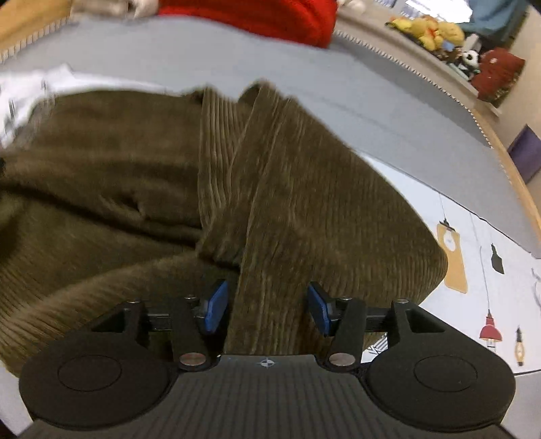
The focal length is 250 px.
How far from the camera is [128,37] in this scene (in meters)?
0.451

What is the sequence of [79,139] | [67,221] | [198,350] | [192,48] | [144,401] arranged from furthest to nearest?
[192,48] > [79,139] > [67,221] > [198,350] > [144,401]

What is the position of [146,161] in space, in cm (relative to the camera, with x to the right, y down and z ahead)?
(-11.7, -6.2, 21.4)

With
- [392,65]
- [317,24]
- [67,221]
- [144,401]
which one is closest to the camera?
[144,401]

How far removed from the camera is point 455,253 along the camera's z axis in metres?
0.315

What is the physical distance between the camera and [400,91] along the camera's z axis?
0.644 m

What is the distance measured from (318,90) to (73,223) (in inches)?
18.92

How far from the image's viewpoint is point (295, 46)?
58.8cm

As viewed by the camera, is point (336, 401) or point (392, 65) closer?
point (336, 401)

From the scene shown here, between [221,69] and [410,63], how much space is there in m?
1.081

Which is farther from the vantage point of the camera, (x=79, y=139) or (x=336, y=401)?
(x=79, y=139)

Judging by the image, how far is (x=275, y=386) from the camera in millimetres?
48

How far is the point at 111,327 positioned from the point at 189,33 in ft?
2.355

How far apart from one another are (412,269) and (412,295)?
0.077ft

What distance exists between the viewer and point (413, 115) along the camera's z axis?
550 millimetres

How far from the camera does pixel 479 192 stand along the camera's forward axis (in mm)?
453

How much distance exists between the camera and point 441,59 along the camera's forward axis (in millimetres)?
904

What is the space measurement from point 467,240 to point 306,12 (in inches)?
26.64

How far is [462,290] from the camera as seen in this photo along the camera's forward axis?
0.280 metres

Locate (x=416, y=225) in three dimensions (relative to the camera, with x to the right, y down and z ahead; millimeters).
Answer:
(148, -2, 224)

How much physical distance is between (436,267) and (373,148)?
0.259 metres

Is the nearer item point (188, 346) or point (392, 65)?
point (188, 346)

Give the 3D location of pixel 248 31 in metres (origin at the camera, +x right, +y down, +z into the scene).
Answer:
(-0.065, -0.586, 0.587)
